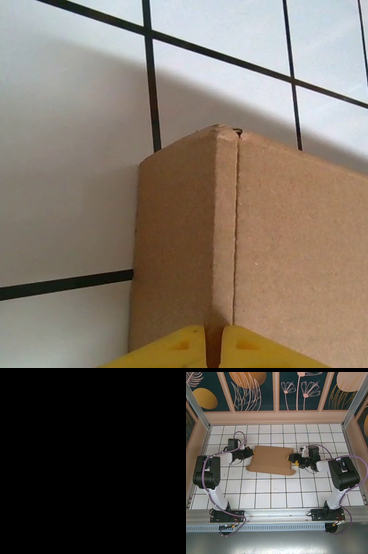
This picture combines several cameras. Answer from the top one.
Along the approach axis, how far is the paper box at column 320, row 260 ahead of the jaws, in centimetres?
3.3 cm in the pointing direction.
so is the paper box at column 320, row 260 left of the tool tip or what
No.
